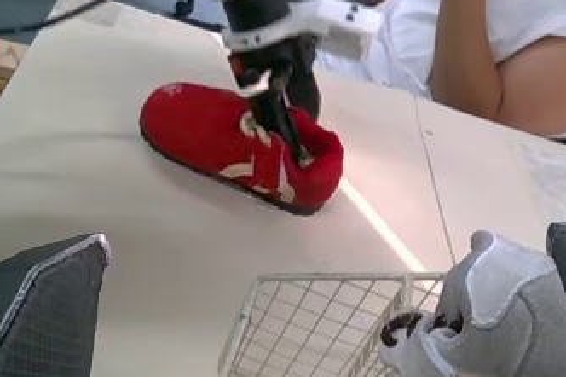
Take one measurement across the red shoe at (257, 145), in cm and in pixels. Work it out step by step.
True span ≈ 15.8 cm
Endpoints: (149, 98), (338, 180)
Apparent span = √((338 - 149)² + (180 - 98)²) = 206 px
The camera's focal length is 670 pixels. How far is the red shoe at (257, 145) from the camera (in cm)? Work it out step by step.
Depth = focal length × true span / apparent span = 670 × 15.8 / 206 = 51.4 cm
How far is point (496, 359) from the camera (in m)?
0.213
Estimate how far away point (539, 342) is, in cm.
20.9
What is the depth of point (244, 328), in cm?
32.7
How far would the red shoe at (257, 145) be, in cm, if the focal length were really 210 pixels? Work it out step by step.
Depth = focal length × true span / apparent span = 210 × 15.8 / 206 = 16.1 cm
